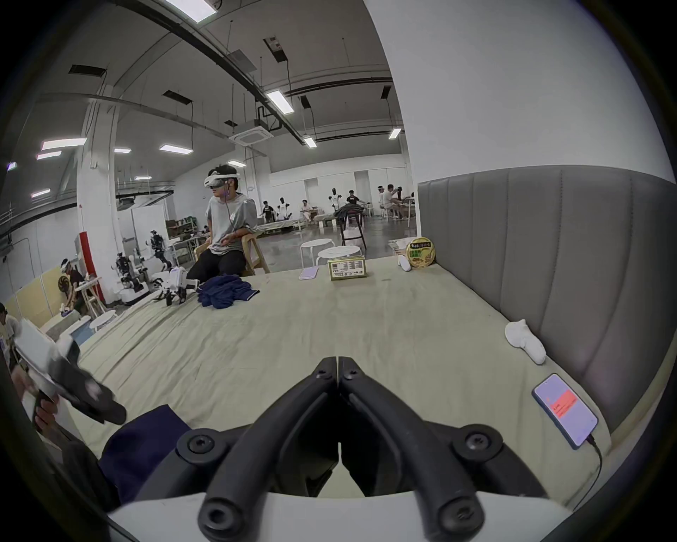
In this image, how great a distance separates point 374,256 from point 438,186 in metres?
2.260

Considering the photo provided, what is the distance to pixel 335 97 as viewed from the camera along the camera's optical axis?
5917 millimetres

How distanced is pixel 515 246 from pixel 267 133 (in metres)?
6.338

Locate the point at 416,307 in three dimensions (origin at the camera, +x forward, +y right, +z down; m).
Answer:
(0.544, 0.225, 0.104)

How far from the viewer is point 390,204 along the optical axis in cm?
650.3

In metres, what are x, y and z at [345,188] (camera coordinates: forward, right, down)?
(7.750, 0.287, -3.397)

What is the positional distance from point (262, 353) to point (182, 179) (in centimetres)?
1173.4

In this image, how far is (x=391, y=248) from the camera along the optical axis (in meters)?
3.223

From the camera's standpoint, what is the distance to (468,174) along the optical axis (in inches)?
19.37

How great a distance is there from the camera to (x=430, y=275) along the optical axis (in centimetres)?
74.9

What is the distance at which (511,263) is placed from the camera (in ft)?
1.196

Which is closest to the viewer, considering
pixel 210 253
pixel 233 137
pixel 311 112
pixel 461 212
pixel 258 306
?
pixel 461 212

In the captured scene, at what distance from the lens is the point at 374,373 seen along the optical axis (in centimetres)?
34.9

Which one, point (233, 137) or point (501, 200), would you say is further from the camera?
point (233, 137)

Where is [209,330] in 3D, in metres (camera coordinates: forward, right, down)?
(0.565, -0.431, 0.195)

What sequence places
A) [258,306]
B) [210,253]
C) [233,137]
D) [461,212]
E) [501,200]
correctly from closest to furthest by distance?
[501,200]
[461,212]
[258,306]
[210,253]
[233,137]

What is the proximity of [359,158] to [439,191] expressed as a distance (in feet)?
26.122

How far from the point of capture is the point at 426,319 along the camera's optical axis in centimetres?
48.2

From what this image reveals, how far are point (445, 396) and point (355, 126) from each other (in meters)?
9.962

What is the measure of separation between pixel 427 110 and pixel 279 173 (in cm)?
831.9

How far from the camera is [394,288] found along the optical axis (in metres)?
0.690

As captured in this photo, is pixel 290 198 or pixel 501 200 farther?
pixel 290 198

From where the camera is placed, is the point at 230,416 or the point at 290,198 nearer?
the point at 230,416
